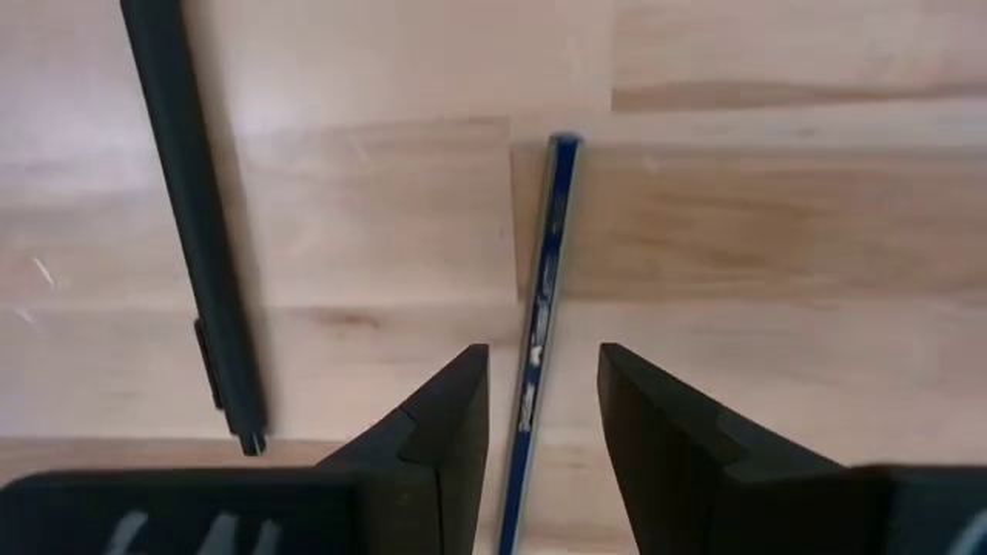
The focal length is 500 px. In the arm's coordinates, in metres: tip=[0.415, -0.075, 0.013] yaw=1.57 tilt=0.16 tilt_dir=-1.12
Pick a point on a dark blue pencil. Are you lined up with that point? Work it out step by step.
Dark blue pencil: pixel (543, 293)
Spot straight below the gripper: (554, 323)
Error right in the picture ≈ -0.003 m
Error up in the picture ≈ 0.008 m
Picture right, in the arm's axes = (cos(yaw), sin(yaw)) = (cos(1.57), sin(1.57)) = (0.001, 1.000)
Picture up, in the arm's axes = (-sin(yaw), cos(yaw)) = (-1.000, 0.001)
Move = error right × picture right + error up × picture up = -0.003 × (0.001, 1.000) + 0.008 × (-1.000, 0.001) = (-0.008, -0.003) m
Goal = tip + move = (0.415, -0.075) + (-0.008, -0.003) = (0.407, -0.078) m
Distance to move = √((-0.008)² + (-0.003)²) = 0.009 m
Lined up (within 0.02 m)? 0.009 < 0.02, so yes
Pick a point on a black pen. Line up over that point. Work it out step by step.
Black pen: pixel (190, 232)
Spot straight below the gripper: (554, 323)
Error right in the picture ≈ -0.086 m
Error up in the picture ≈ 0.023 m
Picture right, in the arm's axes = (cos(yaw), sin(yaw)) = (cos(1.57), sin(1.57)) = (0.001, 1.000)
Picture up, in the arm's axes = (-sin(yaw), cos(yaw)) = (-1.000, 0.001)
Move = error right × picture right + error up × picture up = -0.086 × (0.001, 1.000) + 0.023 × (-1.000, 0.001) = (-0.023, -0.086) m
Goal = tip + move = (0.415, -0.075) + (-0.023, -0.086) = (0.392, -0.161) m
Distance to move = √((-0.023)² + (-0.086)²) = 0.089 m
Already lined up (within 0.02 m)? 0.089 ≥ 0.02, so no
